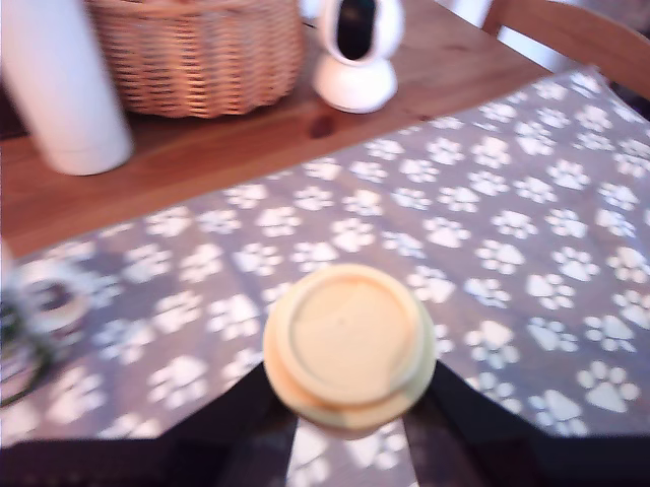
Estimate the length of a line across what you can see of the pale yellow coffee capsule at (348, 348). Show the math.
Physical span ≈ 3.1 cm
Edges: (286, 405), (412, 292)
Span in pixels = √((412 − 286)² + (405 − 292)²) = 169 px
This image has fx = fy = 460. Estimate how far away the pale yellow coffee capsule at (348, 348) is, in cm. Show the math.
Distance = focal length × physical span / span in pixels = 460 × 3.1 / 169 = 8.4 cm
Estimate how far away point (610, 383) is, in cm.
27.3
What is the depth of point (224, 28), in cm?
37.0
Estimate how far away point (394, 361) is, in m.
0.083
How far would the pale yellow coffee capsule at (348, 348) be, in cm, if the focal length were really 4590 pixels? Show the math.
Distance = focal length × physical span / span in pixels = 4590 × 3.1 / 169 = 84.2 cm
